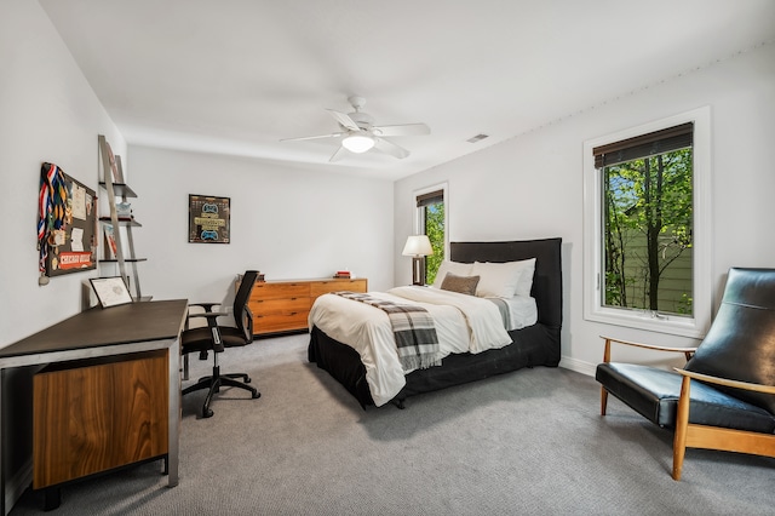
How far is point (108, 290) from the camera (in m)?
2.78
